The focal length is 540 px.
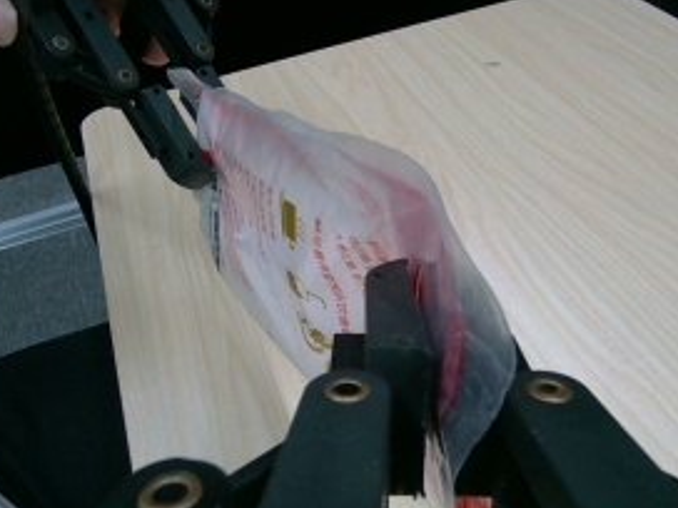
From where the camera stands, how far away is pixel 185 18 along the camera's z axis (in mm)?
229

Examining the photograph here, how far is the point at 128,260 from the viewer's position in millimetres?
385

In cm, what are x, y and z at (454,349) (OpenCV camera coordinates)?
(1.8, 1.5, 8.3)

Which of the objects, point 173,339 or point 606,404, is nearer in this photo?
point 606,404

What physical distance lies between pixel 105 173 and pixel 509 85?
357 mm

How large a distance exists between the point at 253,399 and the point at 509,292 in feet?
0.556

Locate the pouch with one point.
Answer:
(327, 245)

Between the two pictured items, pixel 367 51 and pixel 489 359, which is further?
pixel 367 51

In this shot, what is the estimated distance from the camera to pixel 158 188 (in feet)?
1.425

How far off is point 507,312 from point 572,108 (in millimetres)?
231

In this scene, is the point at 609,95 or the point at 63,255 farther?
the point at 63,255

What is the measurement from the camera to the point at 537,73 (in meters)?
0.499

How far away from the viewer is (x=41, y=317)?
3.806ft

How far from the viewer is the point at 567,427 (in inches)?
2.48

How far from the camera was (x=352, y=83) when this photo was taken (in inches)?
20.25

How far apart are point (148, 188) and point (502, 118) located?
29.6 cm

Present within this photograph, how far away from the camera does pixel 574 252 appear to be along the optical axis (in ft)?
1.157

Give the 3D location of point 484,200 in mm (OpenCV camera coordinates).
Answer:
(108, -39, 394)
